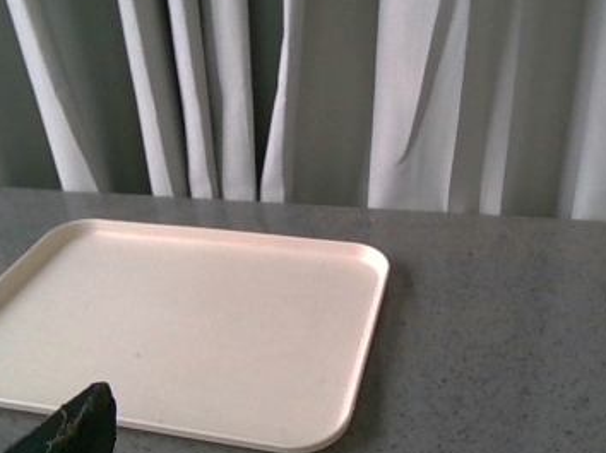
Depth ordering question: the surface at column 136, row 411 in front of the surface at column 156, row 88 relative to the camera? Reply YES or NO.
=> YES.
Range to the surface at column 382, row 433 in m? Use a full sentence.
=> In camera coordinates, the surface at column 382, row 433 has a depth of 0.407 m.
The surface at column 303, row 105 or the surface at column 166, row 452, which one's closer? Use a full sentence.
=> In this photo, of the surface at column 166, row 452 and the surface at column 303, row 105, the one closer to the camera is the surface at column 166, row 452.
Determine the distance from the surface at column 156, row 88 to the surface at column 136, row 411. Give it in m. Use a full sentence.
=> As the crow flies, the surface at column 156, row 88 to the surface at column 136, row 411 is 0.312 m.
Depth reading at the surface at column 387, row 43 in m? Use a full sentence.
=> The surface at column 387, row 43 is at a depth of 0.552 m.
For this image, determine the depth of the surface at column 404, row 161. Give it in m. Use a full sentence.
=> Seen from the camera, the surface at column 404, row 161 lies at a depth of 0.607 m.
